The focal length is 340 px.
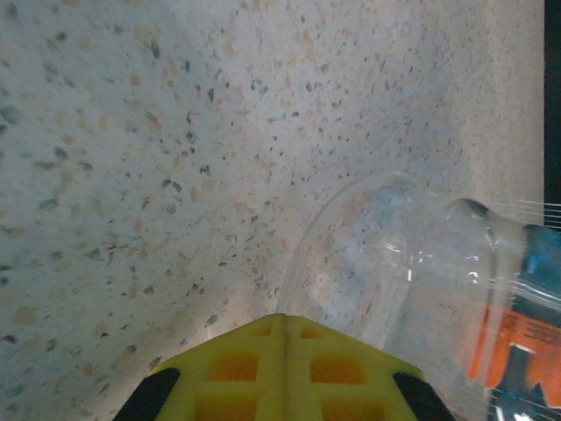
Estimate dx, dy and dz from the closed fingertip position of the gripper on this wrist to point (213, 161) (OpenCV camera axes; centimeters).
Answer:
(-2.0, -4.7, 0.1)

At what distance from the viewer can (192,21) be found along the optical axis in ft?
0.274

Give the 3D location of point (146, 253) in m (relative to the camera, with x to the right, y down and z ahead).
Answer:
(-0.033, 0.011, 0.084)

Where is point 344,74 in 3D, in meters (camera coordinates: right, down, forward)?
(0.025, -0.052, 0.131)

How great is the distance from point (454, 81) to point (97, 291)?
8.89 inches

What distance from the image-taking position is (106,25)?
0.230 ft

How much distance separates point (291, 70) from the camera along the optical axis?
11.0 cm

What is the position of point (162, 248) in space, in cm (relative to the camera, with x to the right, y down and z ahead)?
(-3.0, 1.0, 8.6)

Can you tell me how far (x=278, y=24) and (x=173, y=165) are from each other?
0.181 feet

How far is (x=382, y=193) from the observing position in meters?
0.165

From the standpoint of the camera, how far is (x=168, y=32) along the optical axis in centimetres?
7.9

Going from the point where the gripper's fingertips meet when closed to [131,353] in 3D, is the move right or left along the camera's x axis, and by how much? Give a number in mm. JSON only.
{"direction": "left", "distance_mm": 38}

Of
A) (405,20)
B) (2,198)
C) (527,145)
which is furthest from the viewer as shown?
(527,145)

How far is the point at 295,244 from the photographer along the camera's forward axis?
124mm

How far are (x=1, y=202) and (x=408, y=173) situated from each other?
0.173 m

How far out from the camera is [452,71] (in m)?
0.208

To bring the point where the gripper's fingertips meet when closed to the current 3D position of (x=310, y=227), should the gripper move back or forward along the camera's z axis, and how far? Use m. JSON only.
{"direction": "forward", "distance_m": 0.036}

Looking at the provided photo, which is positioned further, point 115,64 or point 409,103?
point 409,103

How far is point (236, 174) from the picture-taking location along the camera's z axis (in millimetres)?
100

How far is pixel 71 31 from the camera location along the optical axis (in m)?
0.066

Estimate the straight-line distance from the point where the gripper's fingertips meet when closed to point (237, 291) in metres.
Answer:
0.022

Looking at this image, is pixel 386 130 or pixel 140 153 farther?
pixel 386 130

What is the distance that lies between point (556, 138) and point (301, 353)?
1.973 ft

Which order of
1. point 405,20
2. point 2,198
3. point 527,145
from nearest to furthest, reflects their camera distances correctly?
point 2,198 → point 405,20 → point 527,145

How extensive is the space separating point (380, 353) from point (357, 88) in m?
0.105

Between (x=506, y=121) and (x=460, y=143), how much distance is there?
13.1 cm

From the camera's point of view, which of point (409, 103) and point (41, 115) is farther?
point (409, 103)
